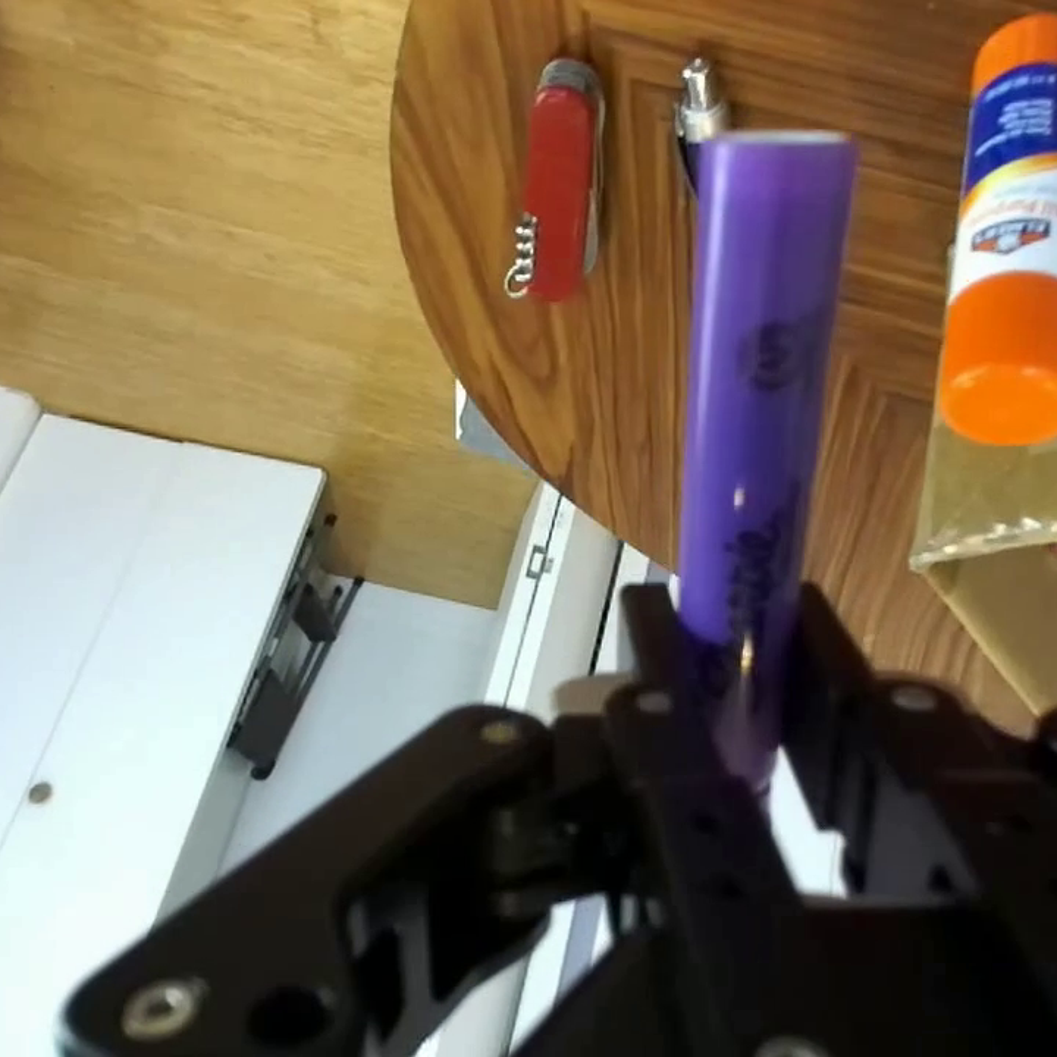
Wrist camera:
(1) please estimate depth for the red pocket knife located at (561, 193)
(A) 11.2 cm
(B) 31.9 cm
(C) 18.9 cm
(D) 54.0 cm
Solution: B
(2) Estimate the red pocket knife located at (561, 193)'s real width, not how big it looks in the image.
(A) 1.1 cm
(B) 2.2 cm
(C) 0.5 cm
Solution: B
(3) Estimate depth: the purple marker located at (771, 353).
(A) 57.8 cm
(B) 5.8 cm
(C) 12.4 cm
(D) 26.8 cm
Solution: C
